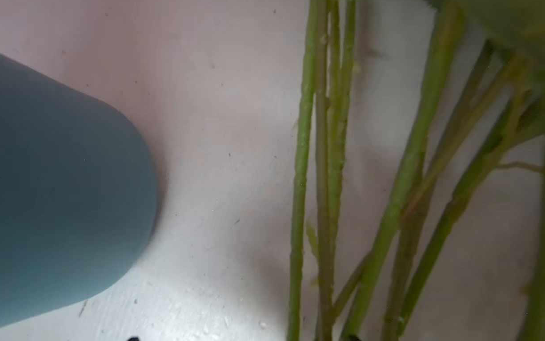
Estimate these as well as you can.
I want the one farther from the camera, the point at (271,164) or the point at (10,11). the point at (10,11)
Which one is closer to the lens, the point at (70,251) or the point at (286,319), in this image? the point at (70,251)
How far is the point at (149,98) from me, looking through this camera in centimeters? about 16.1 cm
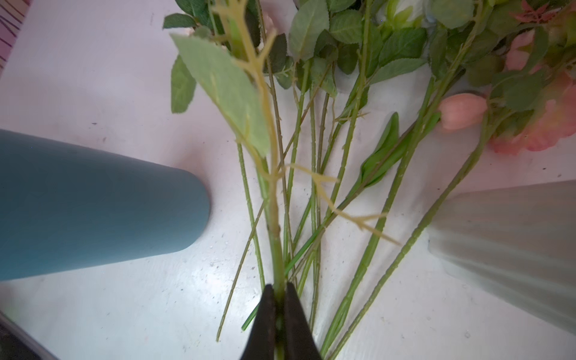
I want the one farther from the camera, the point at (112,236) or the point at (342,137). the point at (342,137)
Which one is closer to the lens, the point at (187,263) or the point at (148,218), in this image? the point at (148,218)
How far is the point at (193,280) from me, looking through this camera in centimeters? about 26.3 cm
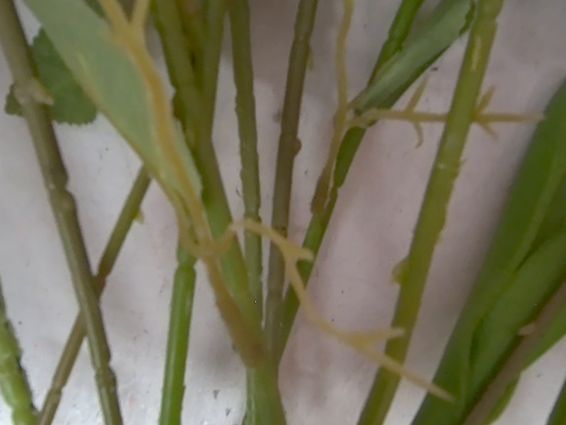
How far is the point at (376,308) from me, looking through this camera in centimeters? about 13.4 cm
